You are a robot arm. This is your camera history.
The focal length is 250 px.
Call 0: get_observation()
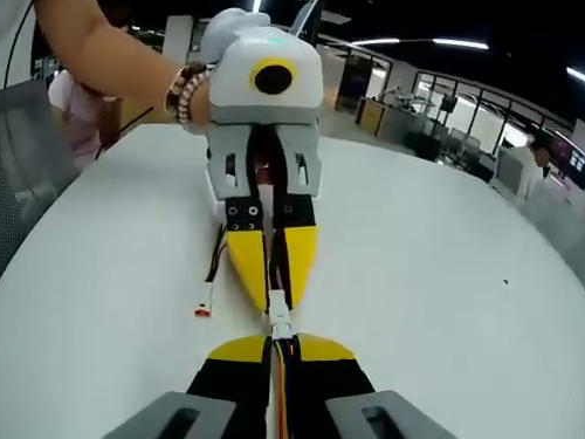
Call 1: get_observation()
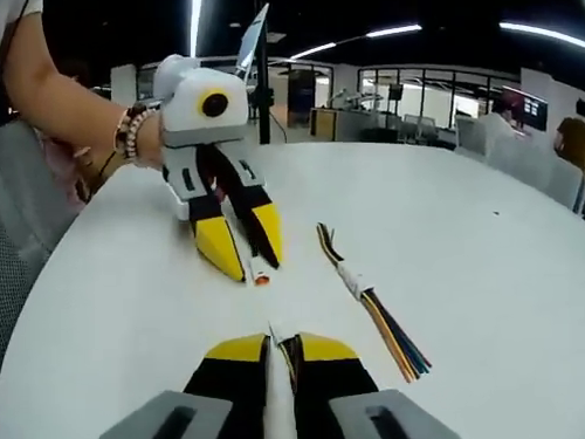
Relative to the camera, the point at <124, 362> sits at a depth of 9.4 cm.
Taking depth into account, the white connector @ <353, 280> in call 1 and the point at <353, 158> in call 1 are 41.7 cm apart.
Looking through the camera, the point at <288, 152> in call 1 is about 54.1 cm away.
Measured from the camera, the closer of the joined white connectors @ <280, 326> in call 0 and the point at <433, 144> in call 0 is the joined white connectors @ <280, 326> in call 0.
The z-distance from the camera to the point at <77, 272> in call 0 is 13.8 cm.
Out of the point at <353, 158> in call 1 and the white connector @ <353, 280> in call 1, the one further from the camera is the point at <353, 158> in call 1.
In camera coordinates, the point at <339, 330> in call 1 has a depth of 13.0 cm.
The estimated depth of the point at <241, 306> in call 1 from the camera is 14.4 cm.
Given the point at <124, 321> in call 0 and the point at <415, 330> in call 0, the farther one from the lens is the point at <415, 330> in call 0.
